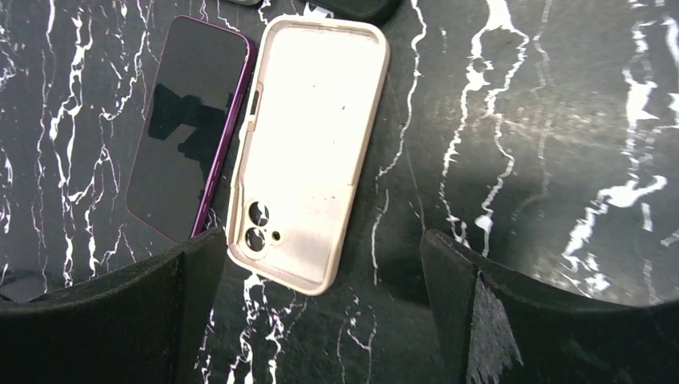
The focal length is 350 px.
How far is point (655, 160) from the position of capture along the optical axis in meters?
0.14

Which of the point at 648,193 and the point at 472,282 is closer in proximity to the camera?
the point at 472,282

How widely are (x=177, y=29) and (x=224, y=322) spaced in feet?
0.68

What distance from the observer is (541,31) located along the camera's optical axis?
154 millimetres

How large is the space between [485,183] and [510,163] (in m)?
0.01

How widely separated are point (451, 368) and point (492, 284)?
1.71 inches

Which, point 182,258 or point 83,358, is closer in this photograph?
point 83,358

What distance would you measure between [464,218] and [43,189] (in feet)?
1.21

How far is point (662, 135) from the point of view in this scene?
14.0 cm

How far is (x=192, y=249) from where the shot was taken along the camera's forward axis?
116 millimetres

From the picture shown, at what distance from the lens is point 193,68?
0.23 metres

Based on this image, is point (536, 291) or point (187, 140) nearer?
point (536, 291)

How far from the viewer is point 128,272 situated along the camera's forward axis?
0.309ft

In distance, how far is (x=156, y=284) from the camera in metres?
0.09

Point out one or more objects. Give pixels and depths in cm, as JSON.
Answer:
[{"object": "beige case", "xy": [322, 236], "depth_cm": 20.1}]

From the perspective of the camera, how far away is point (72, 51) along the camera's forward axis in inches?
11.30

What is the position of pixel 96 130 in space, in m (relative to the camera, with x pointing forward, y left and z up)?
(0.282, 0.200, 0.054)

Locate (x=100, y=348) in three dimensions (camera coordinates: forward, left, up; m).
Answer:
(0.070, 0.049, -0.031)
